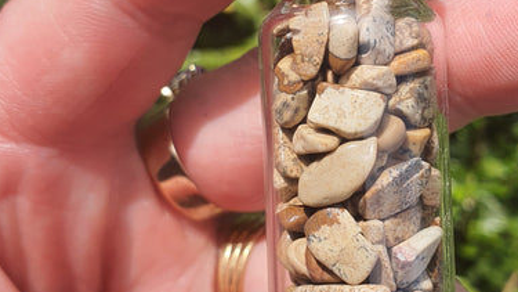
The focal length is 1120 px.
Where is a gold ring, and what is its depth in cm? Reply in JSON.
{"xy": [169, 155], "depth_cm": 14.9}
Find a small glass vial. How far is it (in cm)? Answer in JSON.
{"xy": [357, 137], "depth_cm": 11.2}
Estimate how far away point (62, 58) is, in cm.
13.4
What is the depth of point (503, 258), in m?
0.163
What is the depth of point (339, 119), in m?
0.111
